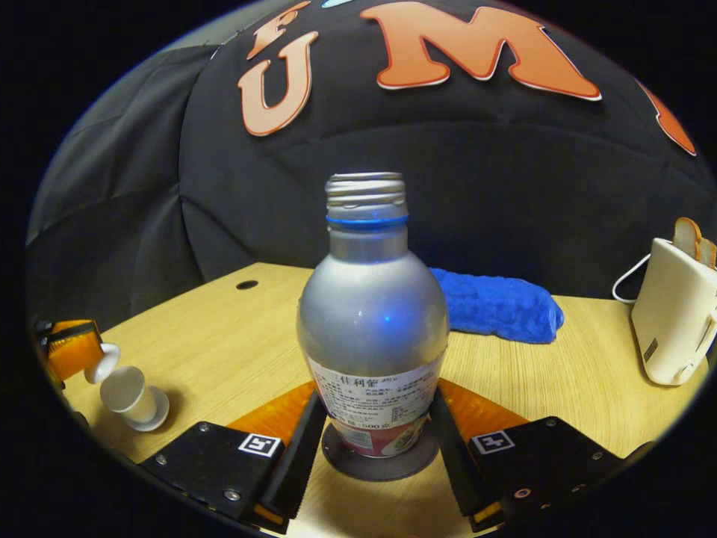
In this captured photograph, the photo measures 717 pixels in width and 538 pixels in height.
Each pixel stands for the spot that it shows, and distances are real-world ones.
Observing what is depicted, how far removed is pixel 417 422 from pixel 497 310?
239 mm

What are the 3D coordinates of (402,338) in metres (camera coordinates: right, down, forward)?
(0.014, 0.025, 0.073)

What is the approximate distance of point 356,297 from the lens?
2.98 inches

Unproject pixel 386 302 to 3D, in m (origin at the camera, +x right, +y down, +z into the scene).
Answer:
(0.009, 0.012, 0.075)

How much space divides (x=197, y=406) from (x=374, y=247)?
0.32 meters

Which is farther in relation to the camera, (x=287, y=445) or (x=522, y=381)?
(x=522, y=381)

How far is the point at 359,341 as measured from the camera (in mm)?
73

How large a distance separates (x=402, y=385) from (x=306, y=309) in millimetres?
48

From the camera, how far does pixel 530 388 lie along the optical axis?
178 millimetres

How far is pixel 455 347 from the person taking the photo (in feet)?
0.91

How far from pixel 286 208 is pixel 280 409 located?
1.616 feet

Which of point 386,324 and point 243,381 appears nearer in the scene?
point 386,324

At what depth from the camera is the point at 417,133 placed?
0.33m

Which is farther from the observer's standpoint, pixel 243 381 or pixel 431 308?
pixel 243 381

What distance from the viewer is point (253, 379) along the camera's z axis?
25.5cm

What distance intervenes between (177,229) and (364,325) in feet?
2.79

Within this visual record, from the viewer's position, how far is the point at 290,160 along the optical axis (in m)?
0.45

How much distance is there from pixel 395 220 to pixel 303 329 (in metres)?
0.05

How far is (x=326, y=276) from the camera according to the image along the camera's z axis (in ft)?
0.27

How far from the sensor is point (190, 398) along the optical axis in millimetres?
212

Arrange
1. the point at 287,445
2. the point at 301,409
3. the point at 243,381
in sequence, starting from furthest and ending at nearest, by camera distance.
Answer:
the point at 243,381 → the point at 301,409 → the point at 287,445

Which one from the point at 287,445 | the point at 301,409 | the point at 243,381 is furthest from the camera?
the point at 243,381

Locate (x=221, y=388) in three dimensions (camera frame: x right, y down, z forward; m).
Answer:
(-0.180, 0.171, 0.236)
